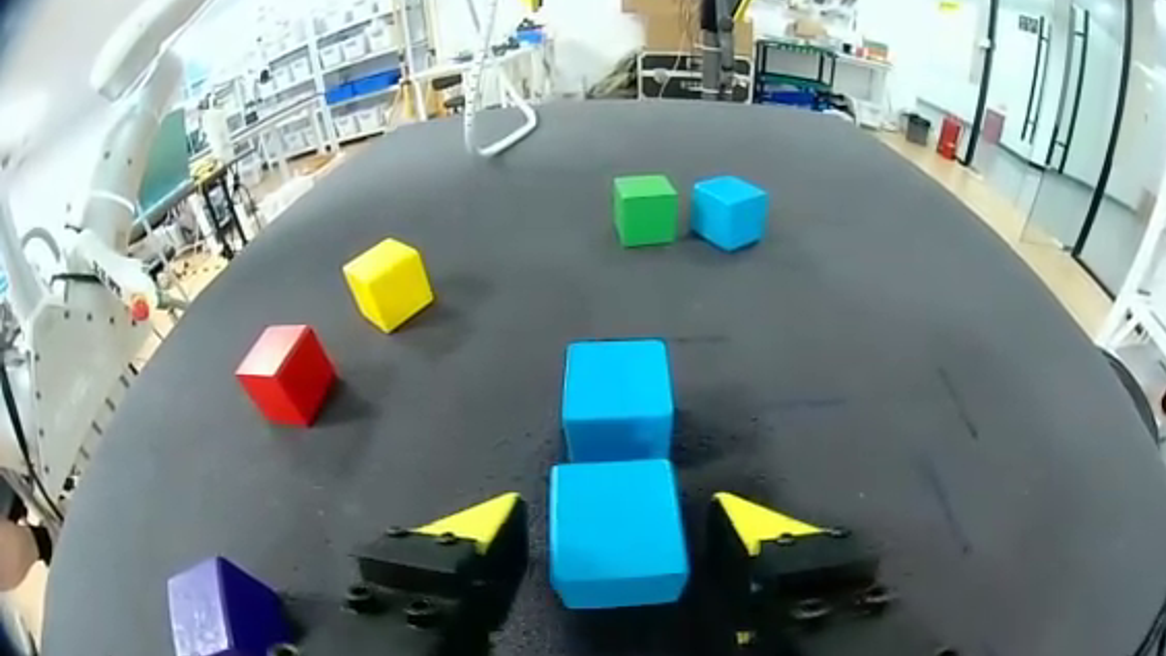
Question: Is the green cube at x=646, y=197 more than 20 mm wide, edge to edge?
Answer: Yep.

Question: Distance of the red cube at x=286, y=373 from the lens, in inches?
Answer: 5.1 in.

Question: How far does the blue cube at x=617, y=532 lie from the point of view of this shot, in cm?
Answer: 8.9 cm.

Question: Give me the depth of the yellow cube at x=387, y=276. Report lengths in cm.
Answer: 17.2 cm.

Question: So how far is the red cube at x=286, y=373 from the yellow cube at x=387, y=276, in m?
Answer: 0.065 m.

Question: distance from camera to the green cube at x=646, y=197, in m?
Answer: 0.220 m.

